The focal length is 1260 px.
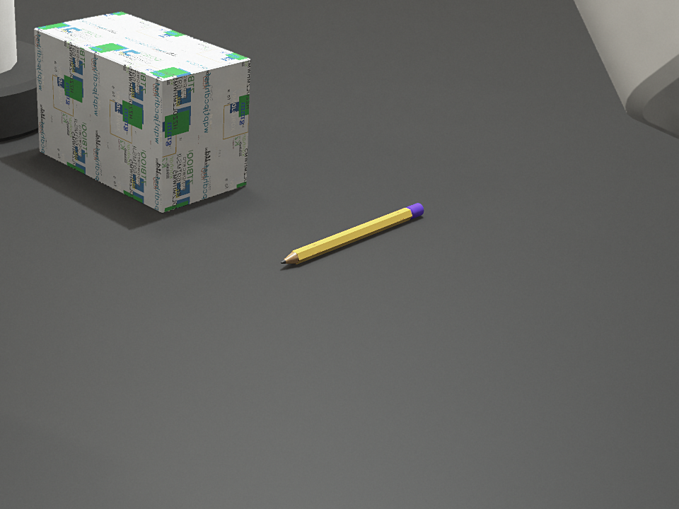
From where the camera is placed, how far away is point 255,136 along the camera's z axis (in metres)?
0.828

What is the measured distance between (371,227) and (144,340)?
0.545 ft

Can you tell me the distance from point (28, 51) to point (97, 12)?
0.232 m

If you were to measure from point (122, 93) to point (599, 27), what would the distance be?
410mm

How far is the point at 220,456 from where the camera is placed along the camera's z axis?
1.657ft

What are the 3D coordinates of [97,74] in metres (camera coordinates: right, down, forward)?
(-0.137, -0.102, 0.714)

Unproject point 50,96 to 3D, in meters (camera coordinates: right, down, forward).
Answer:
(-0.173, -0.094, 0.753)

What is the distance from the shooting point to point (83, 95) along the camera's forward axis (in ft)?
2.394

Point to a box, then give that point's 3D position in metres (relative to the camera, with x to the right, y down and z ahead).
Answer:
(143,108), at (-0.108, -0.080, 0.693)

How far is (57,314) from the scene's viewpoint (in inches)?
23.59

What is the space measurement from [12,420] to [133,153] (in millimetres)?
231

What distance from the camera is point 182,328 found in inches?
23.44

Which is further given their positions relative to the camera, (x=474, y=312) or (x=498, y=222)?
(x=498, y=222)

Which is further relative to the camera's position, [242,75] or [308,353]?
[242,75]

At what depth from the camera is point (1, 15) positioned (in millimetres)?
789

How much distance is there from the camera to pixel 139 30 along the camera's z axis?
75.4 cm

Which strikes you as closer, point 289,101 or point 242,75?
point 242,75

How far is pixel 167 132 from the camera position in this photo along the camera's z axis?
69.0 centimetres
